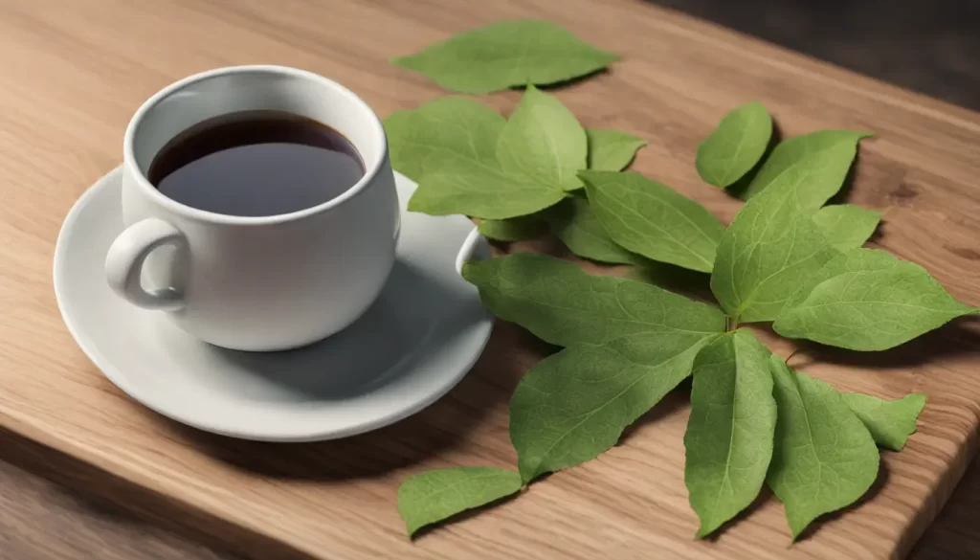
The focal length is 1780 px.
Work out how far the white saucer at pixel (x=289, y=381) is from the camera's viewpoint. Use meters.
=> Roughly 0.58 m.
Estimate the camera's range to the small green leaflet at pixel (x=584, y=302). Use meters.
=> Maybe 0.59 m.
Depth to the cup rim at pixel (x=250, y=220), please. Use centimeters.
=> Its depth is about 54 cm.
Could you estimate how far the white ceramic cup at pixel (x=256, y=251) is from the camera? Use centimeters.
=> The camera is 55 cm from the white ceramic cup at pixel (x=256, y=251).
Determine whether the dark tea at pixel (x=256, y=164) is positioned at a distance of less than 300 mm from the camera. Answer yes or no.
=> No
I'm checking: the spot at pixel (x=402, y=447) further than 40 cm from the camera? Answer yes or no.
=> Yes
